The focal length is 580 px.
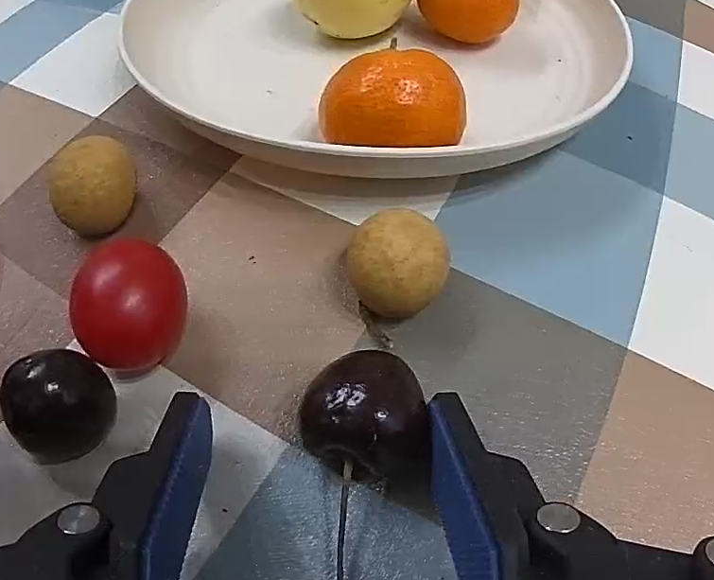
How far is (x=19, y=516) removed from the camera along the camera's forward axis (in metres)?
0.123

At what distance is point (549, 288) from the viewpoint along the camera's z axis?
0.542ft

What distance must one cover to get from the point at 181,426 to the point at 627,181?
170 millimetres

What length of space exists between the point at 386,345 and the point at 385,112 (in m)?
0.064

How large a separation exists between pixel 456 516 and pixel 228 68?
0.194 m

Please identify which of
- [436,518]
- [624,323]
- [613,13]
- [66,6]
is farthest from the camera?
[66,6]

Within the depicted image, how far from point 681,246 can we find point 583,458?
0.284 feet

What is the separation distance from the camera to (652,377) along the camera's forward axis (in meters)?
0.148

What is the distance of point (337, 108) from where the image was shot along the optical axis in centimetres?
16.2

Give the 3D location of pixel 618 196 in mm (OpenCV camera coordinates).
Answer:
(92, -32, 187)

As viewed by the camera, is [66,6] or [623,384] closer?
[623,384]

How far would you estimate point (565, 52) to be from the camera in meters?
0.227

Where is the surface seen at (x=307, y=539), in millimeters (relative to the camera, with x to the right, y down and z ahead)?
(-11, 58, 125)

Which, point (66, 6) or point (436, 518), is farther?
point (66, 6)

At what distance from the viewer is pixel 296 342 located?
154 millimetres

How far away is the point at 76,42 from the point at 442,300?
0.729 feet

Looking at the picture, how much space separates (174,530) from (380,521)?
0.057m

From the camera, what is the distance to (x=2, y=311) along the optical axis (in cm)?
15.8

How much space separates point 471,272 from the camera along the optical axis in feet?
0.552

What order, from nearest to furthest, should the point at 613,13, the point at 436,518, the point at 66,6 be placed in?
the point at 436,518 < the point at 613,13 < the point at 66,6

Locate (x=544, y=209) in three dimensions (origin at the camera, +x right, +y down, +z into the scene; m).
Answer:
(0.062, -0.026, 0.183)

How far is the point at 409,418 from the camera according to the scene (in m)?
0.123

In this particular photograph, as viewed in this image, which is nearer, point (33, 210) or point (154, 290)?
point (154, 290)
